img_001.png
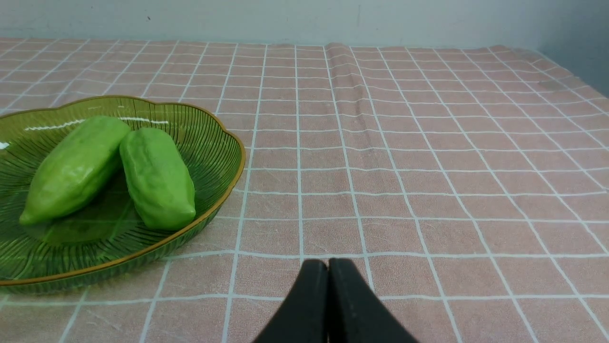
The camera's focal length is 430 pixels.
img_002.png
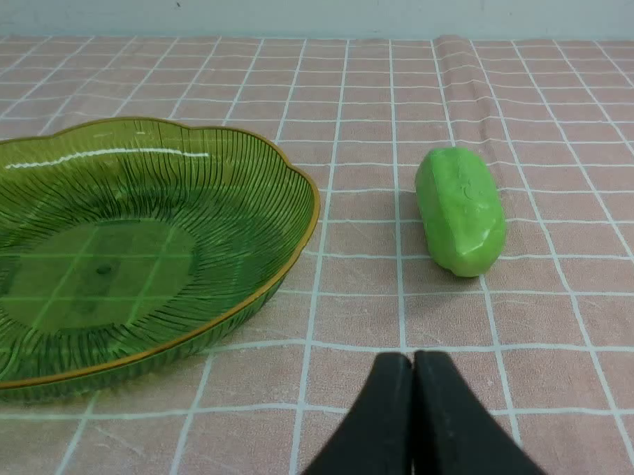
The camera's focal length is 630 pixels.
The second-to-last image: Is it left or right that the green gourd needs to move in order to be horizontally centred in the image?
right

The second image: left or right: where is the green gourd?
right

